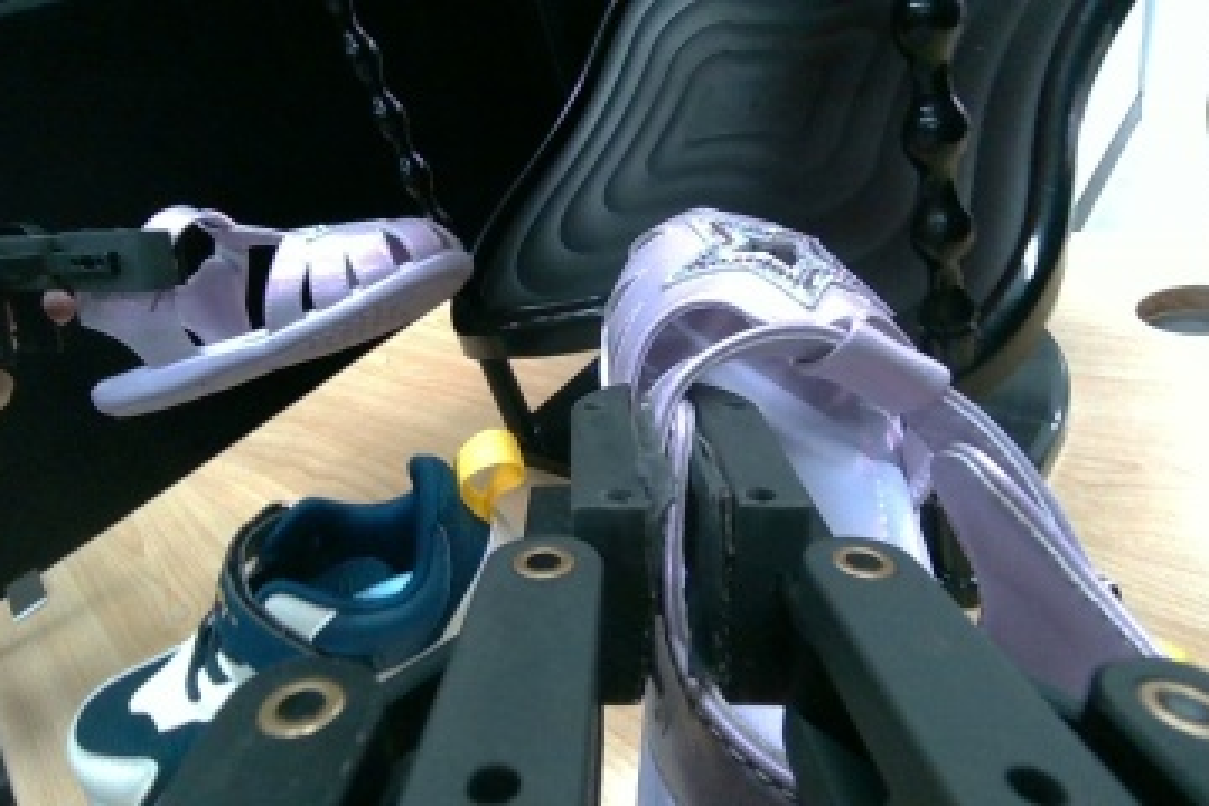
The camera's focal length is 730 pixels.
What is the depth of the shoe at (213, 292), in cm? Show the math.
Real span ≈ 14.4 cm
Edges: (99, 331), (427, 222)
Span in pixels = √((427 − 99)² + (331 − 222)²) = 346 px
Depth = focal length × real span ÷ span in pixels = 730 × 14.4 ÷ 346 = 30.4 cm
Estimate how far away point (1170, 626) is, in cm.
24.3
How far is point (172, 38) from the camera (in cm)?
101.4
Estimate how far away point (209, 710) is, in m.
0.268
